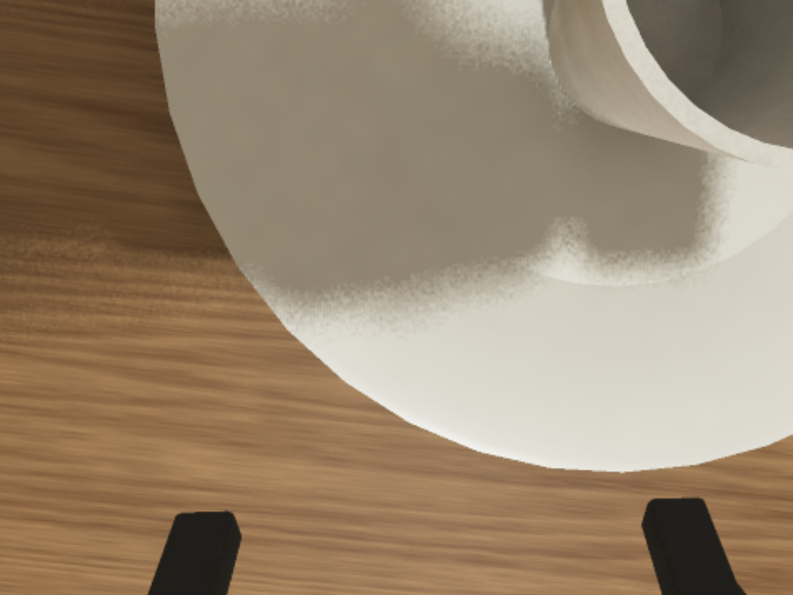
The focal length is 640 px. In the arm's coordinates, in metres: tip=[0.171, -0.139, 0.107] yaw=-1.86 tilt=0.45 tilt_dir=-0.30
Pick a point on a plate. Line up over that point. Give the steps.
Plate: pixel (513, 204)
Going straight down, the gripper lands at: (438, 376)
Error right in the image ≈ 0.021 m
Error up in the image ≈ 0.045 m
Image right, in the arm's axes = (cos(yaw), sin(yaw)) = (cos(-1.86), sin(-1.86)) = (-0.285, -0.958)
Image up, in the arm's axes = (-sin(yaw), cos(yaw)) = (0.958, -0.285)
Move = error right · image right + error up · image up = 0.021 · (-0.285, -0.958) + 0.045 · (0.958, -0.285) = (0.037, -0.033) m
Goal = tip + move = (0.171, -0.139) + (0.037, -0.033) = (0.208, -0.172) m
Length of the move = √(0.037² + (-0.033)²) = 0.050 m
Lined up before the move (within 0.02 m)? 0.050 ≥ 0.02, so no
